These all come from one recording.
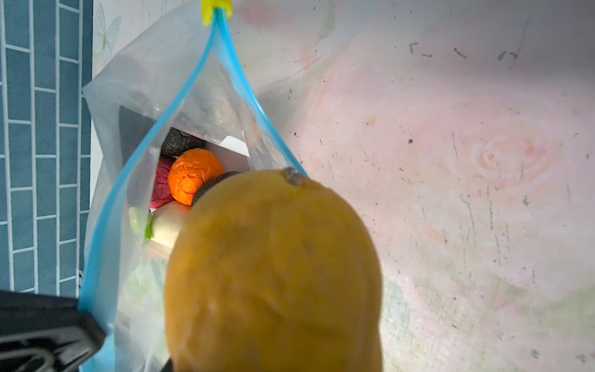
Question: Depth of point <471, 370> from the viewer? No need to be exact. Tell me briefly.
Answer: Point <471, 370> sits about 212 millimetres away.

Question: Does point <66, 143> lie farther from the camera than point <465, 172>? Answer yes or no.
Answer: Yes.

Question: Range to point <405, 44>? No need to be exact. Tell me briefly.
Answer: Point <405, 44> sits about 220 millimetres away.

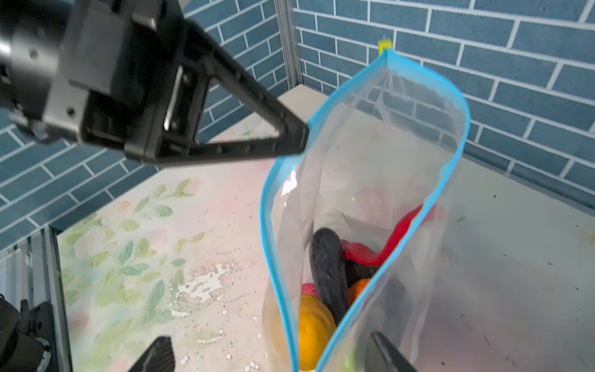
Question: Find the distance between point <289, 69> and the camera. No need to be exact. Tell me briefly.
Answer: Around 834 millimetres.

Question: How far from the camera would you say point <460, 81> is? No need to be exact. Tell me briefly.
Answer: Roughly 523 millimetres.

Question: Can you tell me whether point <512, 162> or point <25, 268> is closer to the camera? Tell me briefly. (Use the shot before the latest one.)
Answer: Pretty sure it's point <512, 162>.

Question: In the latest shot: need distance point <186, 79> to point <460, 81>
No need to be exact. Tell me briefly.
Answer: Estimated: 525 millimetres.

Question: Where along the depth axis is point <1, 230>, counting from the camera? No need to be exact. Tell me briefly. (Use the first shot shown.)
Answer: Approximately 500 millimetres.

